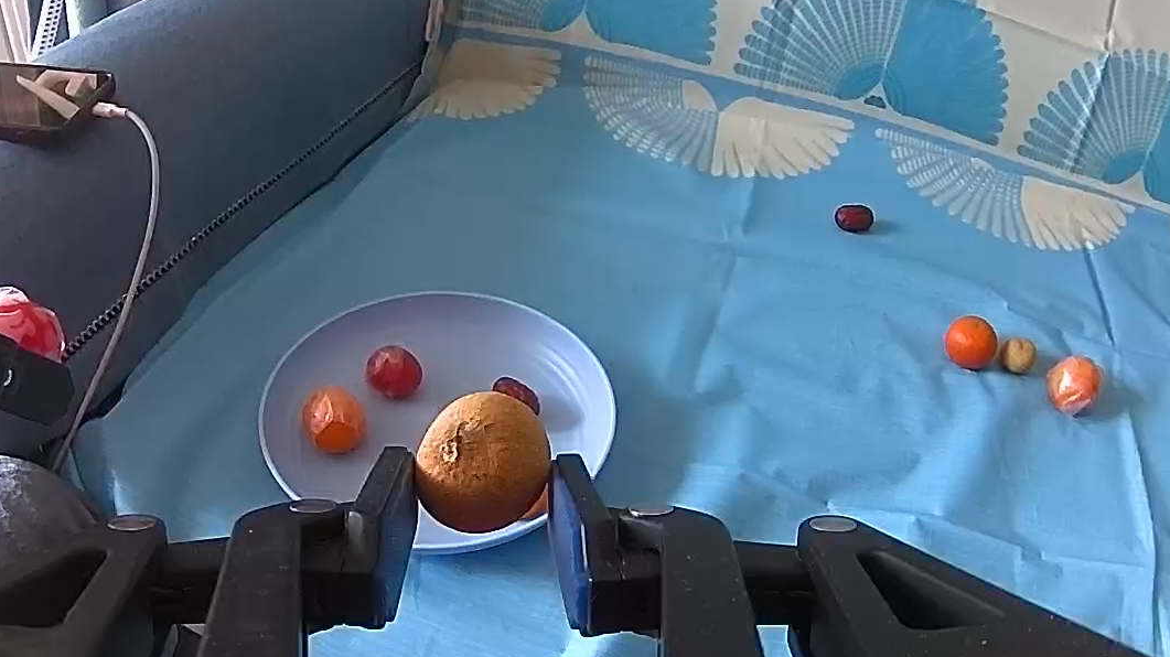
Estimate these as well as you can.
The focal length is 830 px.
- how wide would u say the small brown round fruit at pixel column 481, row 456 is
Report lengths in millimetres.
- 21 mm
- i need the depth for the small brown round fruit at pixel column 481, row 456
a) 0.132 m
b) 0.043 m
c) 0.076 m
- a) 0.132 m
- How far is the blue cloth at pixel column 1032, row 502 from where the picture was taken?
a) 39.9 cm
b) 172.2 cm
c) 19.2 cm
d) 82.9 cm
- a) 39.9 cm
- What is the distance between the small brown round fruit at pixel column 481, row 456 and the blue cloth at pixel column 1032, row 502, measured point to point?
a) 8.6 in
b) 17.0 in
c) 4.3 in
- b) 17.0 in
